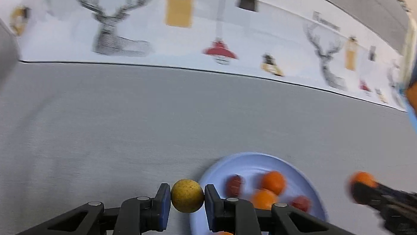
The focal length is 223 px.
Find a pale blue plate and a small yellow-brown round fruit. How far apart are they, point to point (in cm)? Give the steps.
Pale blue plate: at (255, 162), depth ≈ 30.6 cm
Small yellow-brown round fruit: at (187, 195), depth ≈ 13.9 cm
Difference across the image ≈ 9.5 cm
Depth difference = 30.6 - 13.9 = 16.7 cm
Total distance = sqrt(difference across the image^2 + depth difference^2) = sqrt(9.5^2 + 16.7^2) = 19.2 cm
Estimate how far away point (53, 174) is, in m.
0.238
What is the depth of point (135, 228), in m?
0.076
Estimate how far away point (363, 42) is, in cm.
60.5
